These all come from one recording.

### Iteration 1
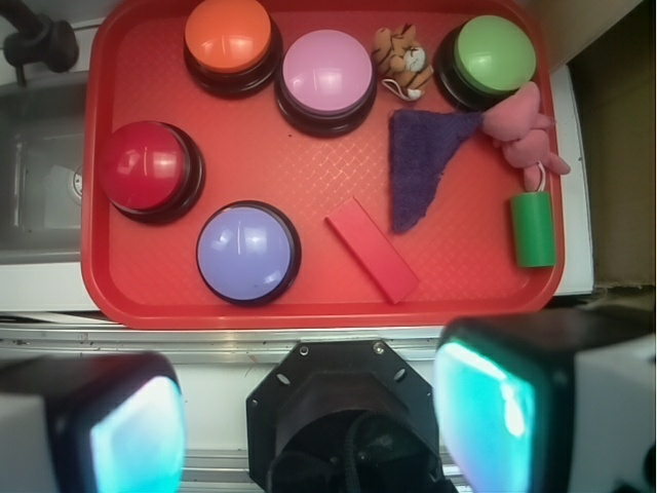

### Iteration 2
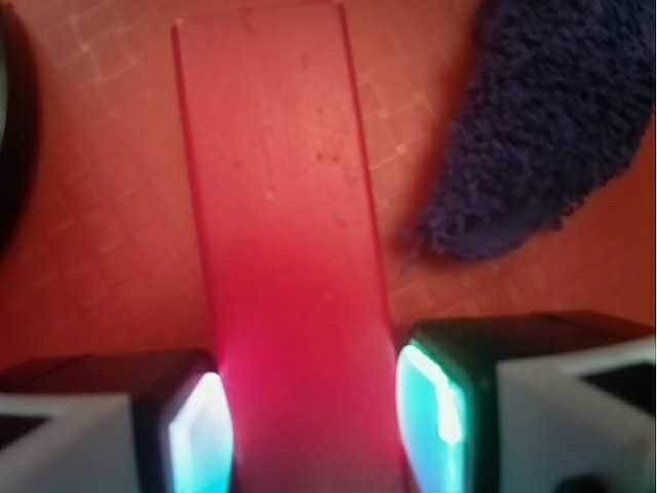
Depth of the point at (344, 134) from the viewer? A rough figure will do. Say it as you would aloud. six centimetres
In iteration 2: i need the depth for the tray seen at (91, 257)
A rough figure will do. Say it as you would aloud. six centimetres
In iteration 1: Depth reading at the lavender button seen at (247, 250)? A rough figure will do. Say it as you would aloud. twenty-five centimetres
